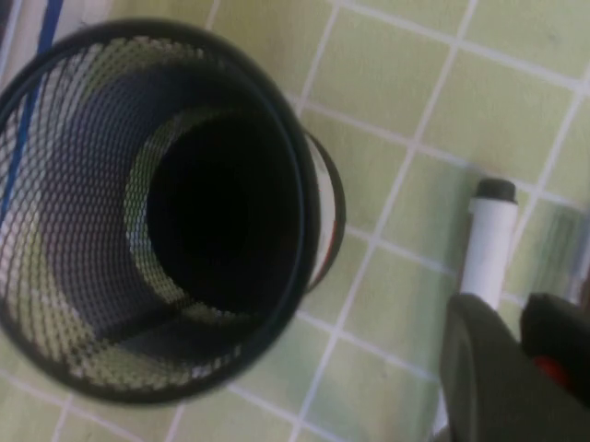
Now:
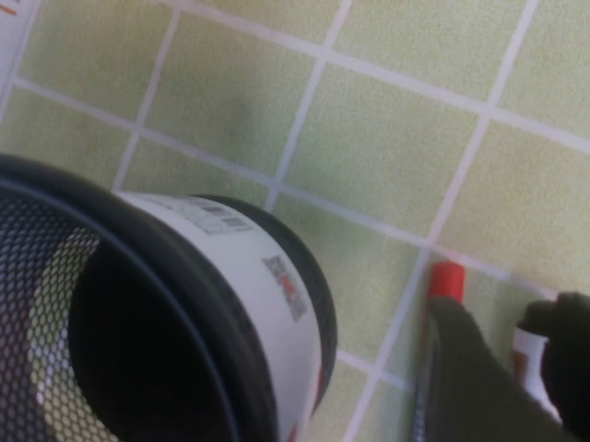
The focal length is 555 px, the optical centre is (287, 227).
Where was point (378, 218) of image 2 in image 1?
[377, 125]
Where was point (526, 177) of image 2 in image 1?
[484, 91]
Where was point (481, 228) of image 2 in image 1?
[451, 130]
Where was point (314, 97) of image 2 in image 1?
[330, 34]
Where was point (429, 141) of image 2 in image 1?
[414, 66]
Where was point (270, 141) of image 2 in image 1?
[297, 68]
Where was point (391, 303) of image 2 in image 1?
[385, 187]
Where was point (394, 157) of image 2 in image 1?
[389, 79]
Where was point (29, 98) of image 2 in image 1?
hidden
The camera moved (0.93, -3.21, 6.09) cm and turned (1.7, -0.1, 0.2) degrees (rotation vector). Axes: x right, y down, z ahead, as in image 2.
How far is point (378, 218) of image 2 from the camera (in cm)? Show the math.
Same point in image 1: (377, 125)
Lens distortion: small
With the camera's turn undone = (377, 125) rotated by (-1.7, 0.1, -0.2) degrees = (377, 142)
Parallax in y = 142 - 218 = -76 px
Pixels from centre = 142 - 227 = -85 px
Depth = (focal length * move down - pixels from centre * move ahead) / parallax = (555 * (-3.21) - (-85) * 6.09) / (-76) = (-1781.55 - (-517.65)) / (-76) = -1263.9 / (-76) = 16.6 cm
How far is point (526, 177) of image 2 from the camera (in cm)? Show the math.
Same point in image 1: (484, 91)
Lens distortion: small
With the camera's turn undone = (484, 91) rotated by (-1.7, 0.1, -0.2) degrees = (483, 108)
Parallax in y = 108 - 177 = -69 px
Pixels from centre = 108 - 227 = -119 px
Depth = (focal length * move down - pixels from centre * move ahead) / parallax = (555 * (-3.21) - (-119) * 6.09) / (-69) = (-1781.55 - (-724.71)) / (-69) = -1056.84 / (-69) = 15.3 cm
